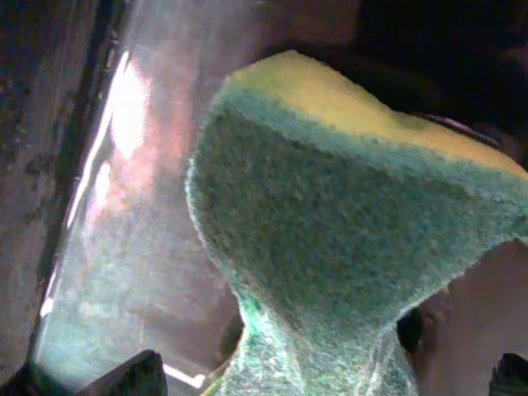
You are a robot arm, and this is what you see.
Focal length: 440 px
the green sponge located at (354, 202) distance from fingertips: 0.042 meters
